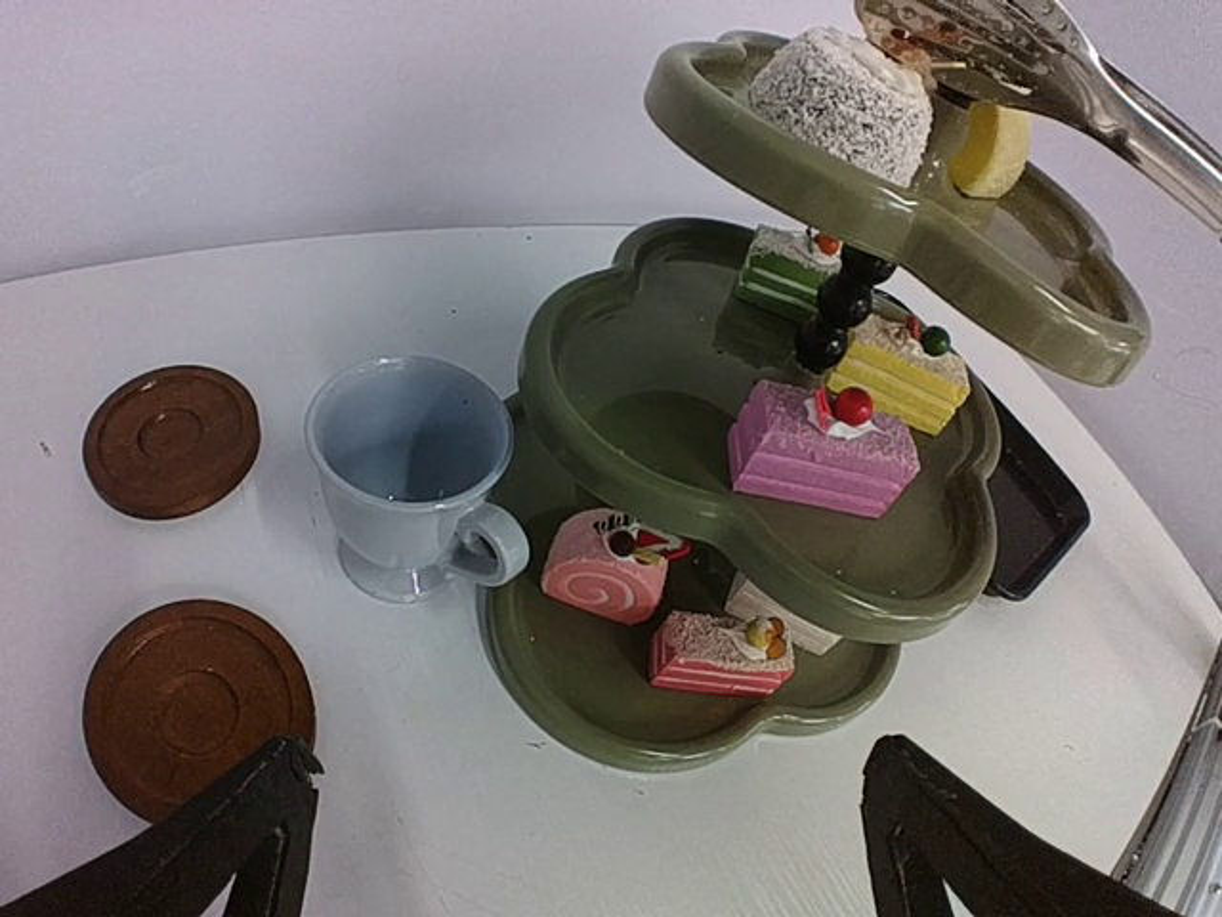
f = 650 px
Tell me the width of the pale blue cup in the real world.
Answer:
78 mm
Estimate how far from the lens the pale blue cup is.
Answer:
313 mm
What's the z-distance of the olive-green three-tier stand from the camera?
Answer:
254 mm
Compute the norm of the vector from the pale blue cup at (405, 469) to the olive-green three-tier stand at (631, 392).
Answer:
127 mm
